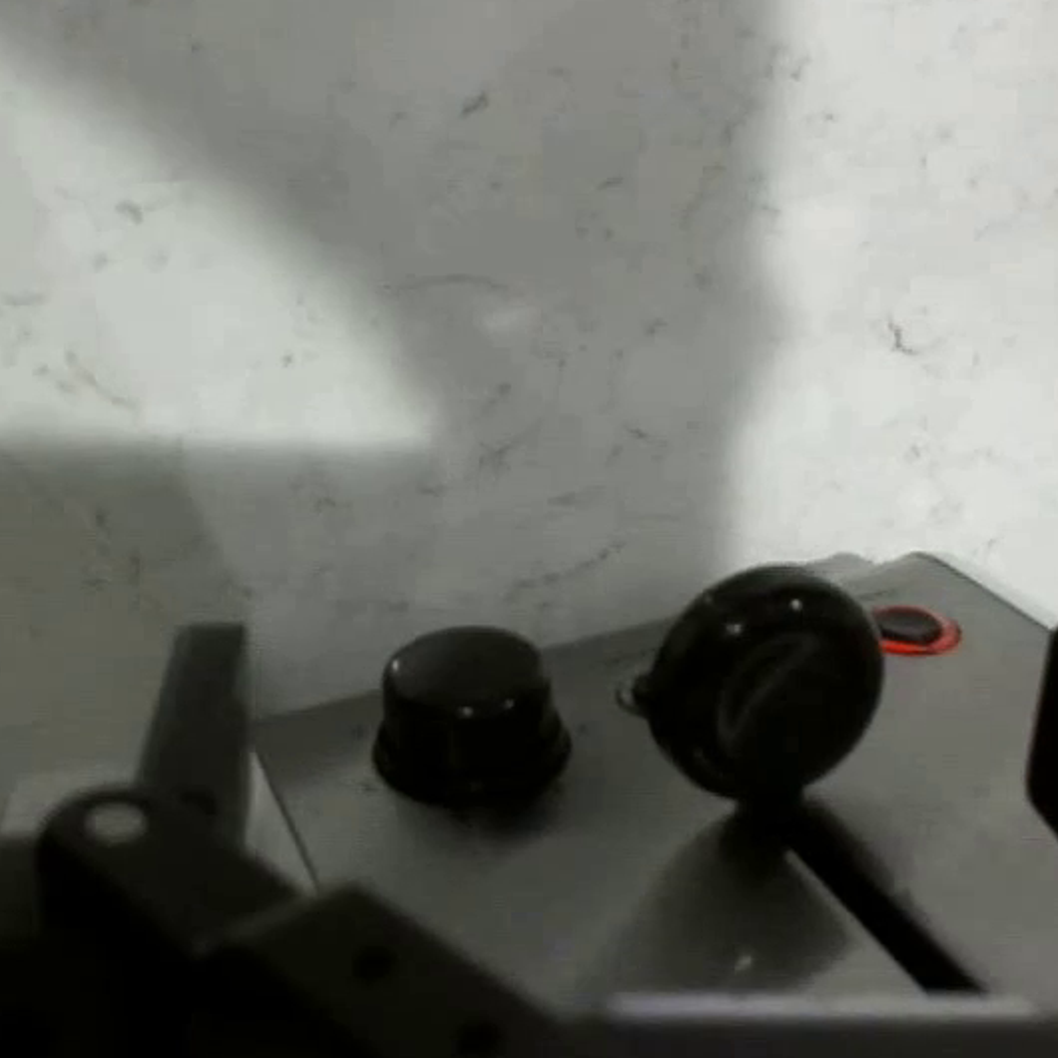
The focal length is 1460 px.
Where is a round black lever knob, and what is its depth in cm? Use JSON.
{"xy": [765, 687], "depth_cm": 19.2}
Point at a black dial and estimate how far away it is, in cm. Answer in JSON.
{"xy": [472, 719], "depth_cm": 21.1}
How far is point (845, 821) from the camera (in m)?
0.207
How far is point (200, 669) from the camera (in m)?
0.144
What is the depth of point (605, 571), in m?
0.278
